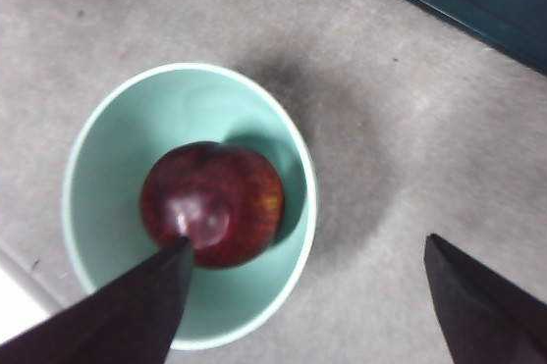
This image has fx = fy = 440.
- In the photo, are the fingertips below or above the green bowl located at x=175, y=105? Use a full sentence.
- In the photo, the fingertips are below the green bowl located at x=175, y=105.
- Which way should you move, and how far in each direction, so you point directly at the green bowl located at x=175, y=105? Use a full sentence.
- The alignment correction needed for the green bowl in the tool frame is 6.8 cm left and 0.9 cm up.
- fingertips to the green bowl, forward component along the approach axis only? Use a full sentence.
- The approach-axis offset between the TCP and the green bowl is 11.3 cm.
